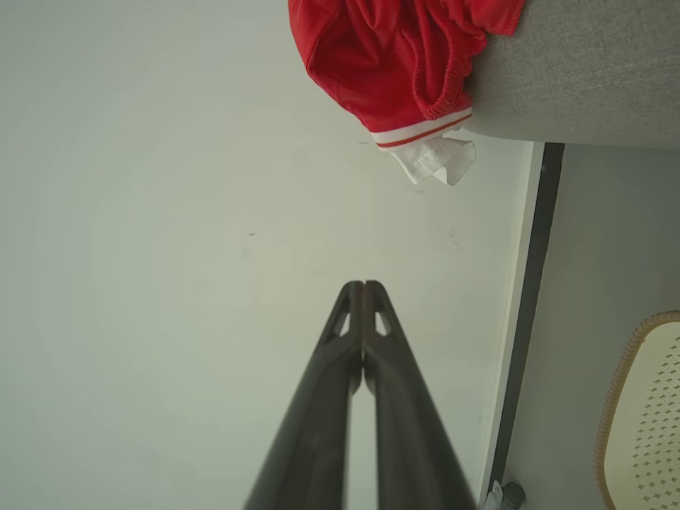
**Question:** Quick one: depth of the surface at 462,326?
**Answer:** Somewhere near 0.734 m.

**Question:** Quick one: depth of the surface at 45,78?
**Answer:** Somewhere near 0.552 m.

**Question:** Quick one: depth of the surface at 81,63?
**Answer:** Somewhere near 0.548 m.

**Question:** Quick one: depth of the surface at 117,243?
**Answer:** Somewhere near 0.652 m.

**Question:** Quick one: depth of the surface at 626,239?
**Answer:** Somewhere near 0.477 m.

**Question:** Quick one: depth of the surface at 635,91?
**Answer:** Somewhere near 0.157 m.

